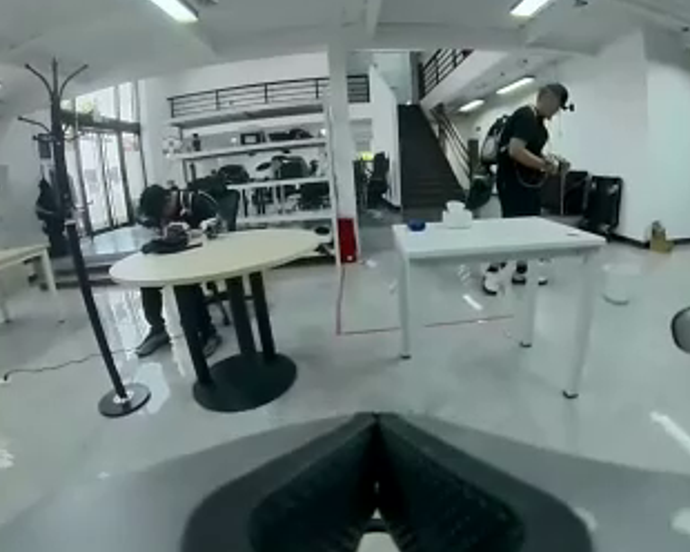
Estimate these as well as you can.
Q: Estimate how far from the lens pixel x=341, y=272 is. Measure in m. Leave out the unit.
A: 3.33
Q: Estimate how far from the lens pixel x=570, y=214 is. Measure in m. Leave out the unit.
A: 4.02
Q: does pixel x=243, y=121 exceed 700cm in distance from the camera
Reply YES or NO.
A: NO
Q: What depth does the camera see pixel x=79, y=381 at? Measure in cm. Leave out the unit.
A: 174
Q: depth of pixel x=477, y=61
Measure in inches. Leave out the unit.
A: 168
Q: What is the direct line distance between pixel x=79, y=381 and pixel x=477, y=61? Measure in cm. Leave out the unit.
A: 582
